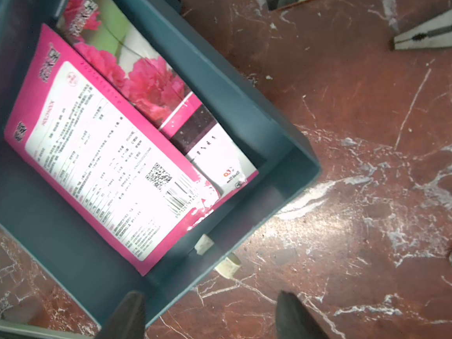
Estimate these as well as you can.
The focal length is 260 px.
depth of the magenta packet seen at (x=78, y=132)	0.209 metres
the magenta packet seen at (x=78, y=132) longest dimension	0.171 metres
